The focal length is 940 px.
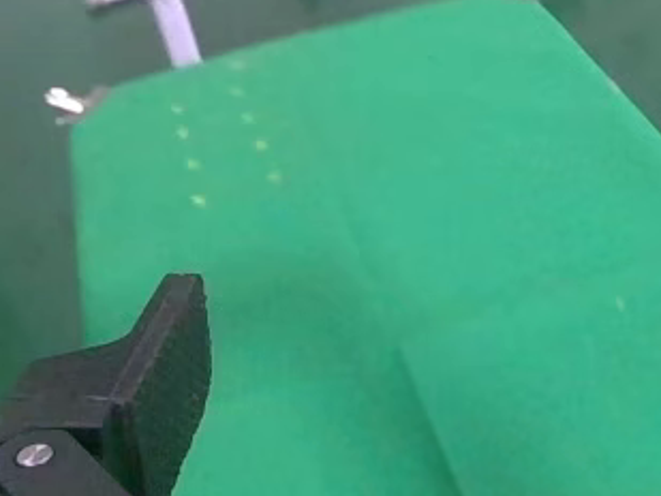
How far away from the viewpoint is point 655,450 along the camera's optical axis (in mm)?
620

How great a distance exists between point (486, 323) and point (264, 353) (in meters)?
0.187

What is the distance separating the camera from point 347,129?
98.7 centimetres

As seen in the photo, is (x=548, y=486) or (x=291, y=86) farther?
(x=291, y=86)

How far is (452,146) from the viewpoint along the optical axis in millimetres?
921

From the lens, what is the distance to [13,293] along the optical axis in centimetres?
186.8

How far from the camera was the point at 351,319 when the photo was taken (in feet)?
2.602

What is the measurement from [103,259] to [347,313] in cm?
27.6

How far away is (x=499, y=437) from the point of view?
2.181 ft

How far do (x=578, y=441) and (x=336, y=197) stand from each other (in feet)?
1.211

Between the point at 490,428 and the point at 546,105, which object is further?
the point at 546,105

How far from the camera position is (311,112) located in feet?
3.380

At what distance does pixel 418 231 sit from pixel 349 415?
0.204 metres

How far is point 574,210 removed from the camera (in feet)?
2.667

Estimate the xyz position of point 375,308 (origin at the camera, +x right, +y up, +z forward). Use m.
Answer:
(0.041, -0.052, 0.794)

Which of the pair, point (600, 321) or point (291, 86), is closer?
point (600, 321)

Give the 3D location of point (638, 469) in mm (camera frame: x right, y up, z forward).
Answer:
(210, -151, 612)

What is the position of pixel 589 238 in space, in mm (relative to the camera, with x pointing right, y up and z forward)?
(224, 8, 784)

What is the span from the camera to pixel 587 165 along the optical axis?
2.779ft

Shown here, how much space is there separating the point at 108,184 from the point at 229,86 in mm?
188

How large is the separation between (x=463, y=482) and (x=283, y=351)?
0.678 ft
